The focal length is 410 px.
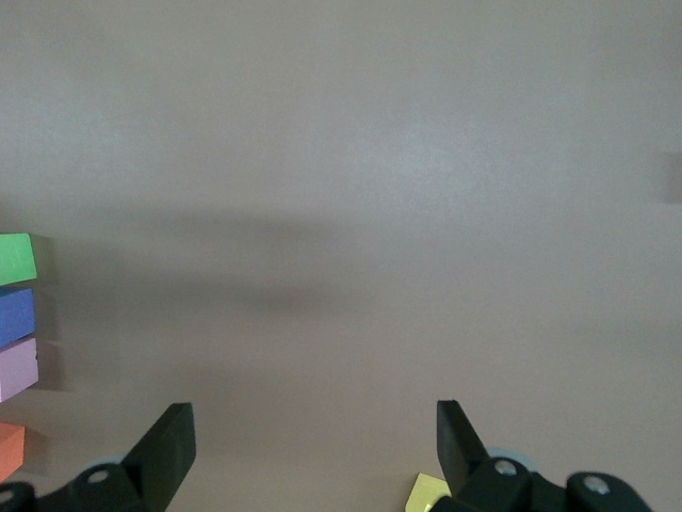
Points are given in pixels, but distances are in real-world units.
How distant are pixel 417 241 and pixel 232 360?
284 millimetres

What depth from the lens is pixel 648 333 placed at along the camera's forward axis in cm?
51.8

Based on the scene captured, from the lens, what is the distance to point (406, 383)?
0.539 meters

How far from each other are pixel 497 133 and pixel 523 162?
47 mm

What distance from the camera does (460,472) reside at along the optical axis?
0.120 metres

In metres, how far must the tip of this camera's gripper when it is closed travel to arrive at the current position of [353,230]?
0.359

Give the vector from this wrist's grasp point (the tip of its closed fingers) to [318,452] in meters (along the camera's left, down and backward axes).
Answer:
(0.024, 0.206, -0.395)

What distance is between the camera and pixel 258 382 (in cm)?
54.4

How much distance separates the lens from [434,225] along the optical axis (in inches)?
19.92

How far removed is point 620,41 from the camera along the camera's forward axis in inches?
18.36

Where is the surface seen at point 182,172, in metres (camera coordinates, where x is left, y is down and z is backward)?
(0.197, -0.105, -0.504)

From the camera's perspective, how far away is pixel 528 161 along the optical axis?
0.490 m

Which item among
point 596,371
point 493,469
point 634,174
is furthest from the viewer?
point 596,371

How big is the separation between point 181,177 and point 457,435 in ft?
1.554

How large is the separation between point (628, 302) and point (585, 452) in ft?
0.691

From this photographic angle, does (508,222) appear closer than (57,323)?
Yes

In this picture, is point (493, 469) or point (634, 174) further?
point (634, 174)

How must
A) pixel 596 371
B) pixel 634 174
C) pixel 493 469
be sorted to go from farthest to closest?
pixel 596 371 → pixel 634 174 → pixel 493 469

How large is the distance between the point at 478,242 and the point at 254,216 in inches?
10.99

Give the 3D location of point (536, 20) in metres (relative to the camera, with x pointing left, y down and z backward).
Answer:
(-0.221, -0.270, -0.466)

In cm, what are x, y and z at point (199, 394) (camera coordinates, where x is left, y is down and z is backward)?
(19.2, 18.2, -54.9)

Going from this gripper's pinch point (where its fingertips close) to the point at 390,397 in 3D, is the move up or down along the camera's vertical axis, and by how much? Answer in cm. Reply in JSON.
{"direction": "down", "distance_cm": 12.4}

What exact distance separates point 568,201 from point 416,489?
0.425 meters

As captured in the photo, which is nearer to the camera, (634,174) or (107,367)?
(634,174)

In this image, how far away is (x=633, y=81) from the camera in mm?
472

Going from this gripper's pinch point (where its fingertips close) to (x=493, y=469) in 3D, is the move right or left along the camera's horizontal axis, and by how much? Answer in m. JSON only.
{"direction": "right", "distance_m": 0.049}

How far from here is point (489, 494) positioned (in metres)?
0.094
